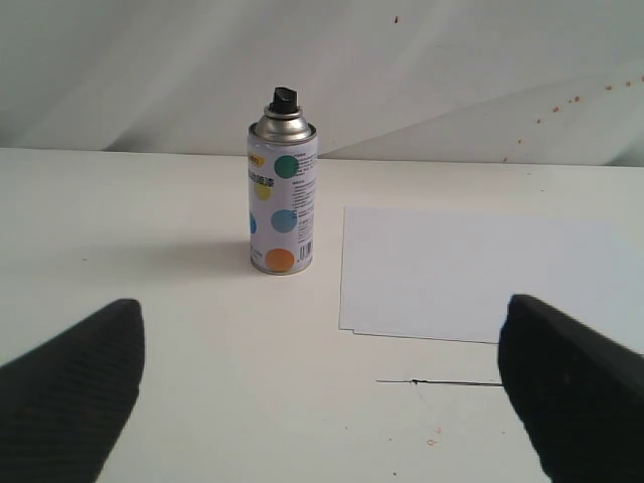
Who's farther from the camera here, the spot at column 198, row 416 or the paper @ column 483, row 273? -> the paper @ column 483, row 273
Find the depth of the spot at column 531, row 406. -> 9.5 centimetres
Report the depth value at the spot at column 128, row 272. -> 45.7 centimetres
